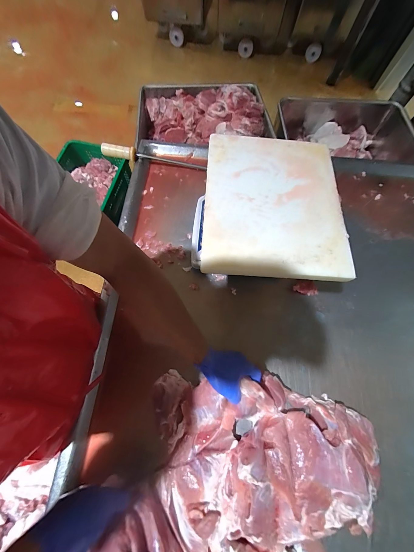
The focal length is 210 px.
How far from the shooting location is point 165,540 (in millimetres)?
368

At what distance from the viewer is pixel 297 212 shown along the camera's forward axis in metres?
0.462

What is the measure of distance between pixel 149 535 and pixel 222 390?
0.266 m

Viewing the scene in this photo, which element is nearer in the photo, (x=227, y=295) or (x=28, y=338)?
(x=28, y=338)

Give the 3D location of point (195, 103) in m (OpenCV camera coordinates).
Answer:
(-0.058, -0.906, 1.122)

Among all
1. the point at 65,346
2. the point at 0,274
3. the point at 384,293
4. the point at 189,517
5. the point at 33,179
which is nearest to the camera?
the point at 0,274

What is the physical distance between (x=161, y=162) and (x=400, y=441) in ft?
3.233

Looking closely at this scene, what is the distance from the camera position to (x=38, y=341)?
23.6cm

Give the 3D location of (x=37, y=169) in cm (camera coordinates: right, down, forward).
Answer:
(-16.4, -10.3, 20.7)

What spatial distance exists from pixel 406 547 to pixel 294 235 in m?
0.644

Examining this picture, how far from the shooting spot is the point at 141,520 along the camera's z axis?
374 mm

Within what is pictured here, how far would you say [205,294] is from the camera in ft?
1.897

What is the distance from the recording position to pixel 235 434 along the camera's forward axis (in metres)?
0.459

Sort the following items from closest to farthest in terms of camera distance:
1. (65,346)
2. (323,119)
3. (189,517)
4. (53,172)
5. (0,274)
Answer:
(0,274) < (53,172) < (65,346) < (189,517) < (323,119)

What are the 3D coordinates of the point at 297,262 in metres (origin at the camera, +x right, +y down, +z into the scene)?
(0.177, -0.026, 0.418)

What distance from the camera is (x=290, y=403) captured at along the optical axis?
1.603 ft

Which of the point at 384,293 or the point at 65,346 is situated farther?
the point at 384,293

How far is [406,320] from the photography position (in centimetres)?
57.3

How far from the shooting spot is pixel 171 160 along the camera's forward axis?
72.9 centimetres

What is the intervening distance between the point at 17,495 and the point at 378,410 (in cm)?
84.1

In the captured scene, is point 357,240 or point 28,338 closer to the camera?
point 28,338

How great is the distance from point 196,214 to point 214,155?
0.158m

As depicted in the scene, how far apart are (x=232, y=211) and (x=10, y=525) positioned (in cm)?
80.9
